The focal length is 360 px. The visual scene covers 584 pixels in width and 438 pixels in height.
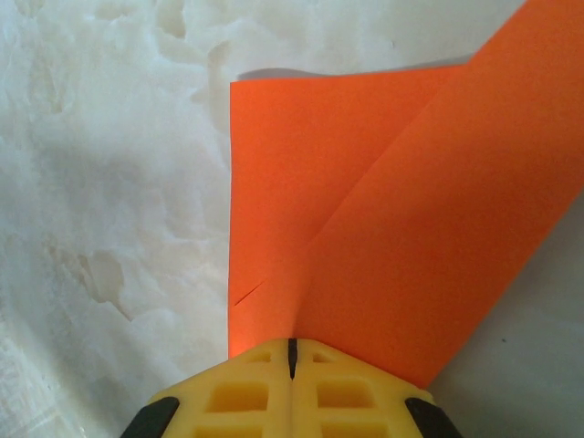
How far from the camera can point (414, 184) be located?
0.224ft

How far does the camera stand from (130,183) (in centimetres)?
13.1

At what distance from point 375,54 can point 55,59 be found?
0.478ft

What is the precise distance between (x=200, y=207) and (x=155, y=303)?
0.05 meters

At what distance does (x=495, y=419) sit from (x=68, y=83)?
0.591 feet

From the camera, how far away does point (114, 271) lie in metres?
0.15

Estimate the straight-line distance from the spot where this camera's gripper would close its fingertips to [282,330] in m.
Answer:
0.008

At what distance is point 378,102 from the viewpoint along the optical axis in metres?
0.07

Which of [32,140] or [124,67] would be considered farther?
[32,140]

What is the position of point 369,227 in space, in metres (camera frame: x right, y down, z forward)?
(0.016, 0.001, 0.075)

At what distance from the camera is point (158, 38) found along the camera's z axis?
109 millimetres

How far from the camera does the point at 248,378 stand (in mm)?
71

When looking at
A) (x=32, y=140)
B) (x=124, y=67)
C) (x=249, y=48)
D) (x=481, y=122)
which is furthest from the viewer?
(x=32, y=140)

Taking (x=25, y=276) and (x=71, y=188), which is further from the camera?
(x=25, y=276)

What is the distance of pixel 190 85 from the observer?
104 millimetres

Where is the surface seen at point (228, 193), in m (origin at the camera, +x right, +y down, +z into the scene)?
(-0.018, -0.008, 0.101)

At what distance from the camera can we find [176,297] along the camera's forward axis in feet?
0.41

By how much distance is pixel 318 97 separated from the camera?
0.08 metres

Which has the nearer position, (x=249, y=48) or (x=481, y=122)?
(x=481, y=122)

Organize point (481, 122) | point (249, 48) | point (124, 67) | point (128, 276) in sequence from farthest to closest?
point (128, 276), point (124, 67), point (249, 48), point (481, 122)

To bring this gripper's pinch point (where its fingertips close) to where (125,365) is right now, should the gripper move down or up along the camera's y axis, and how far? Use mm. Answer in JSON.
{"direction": "down", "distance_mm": 28}

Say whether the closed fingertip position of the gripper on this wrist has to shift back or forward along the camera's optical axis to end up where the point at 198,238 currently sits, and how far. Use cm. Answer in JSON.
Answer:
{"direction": "forward", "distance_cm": 1.9}

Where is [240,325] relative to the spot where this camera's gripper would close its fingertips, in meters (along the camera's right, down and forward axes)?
(-0.016, -0.005, 0.013)

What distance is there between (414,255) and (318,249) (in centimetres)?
2.3

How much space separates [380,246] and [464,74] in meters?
0.04

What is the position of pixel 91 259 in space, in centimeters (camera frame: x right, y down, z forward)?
(-9.0, 1.6, 16.0)

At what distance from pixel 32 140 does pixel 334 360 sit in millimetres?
187
